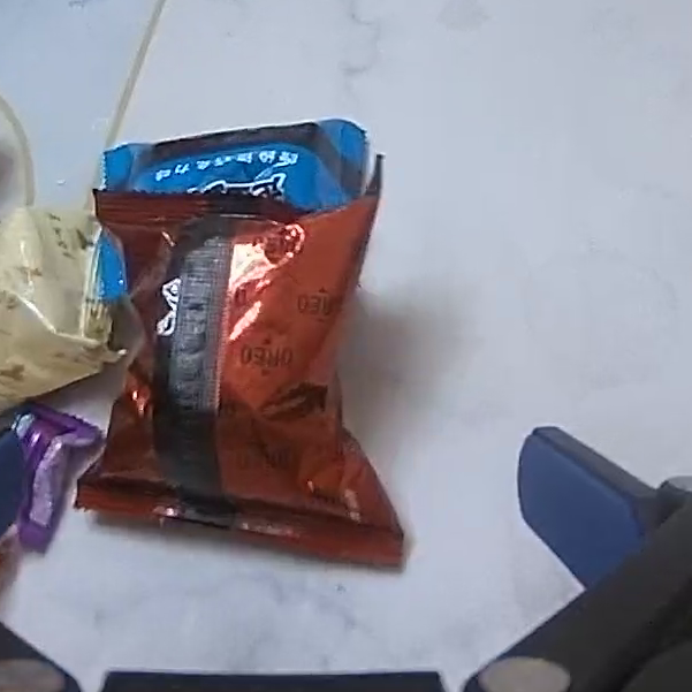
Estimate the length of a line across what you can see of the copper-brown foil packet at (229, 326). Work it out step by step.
Actual size ≈ 8.5 cm
Edge pixels: (222, 195), (240, 532)
Size in the image = √((240 − 222)² + (532 − 195)²) = 337 px
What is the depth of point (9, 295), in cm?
23.3
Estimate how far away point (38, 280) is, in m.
0.23
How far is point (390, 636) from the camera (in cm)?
19.4
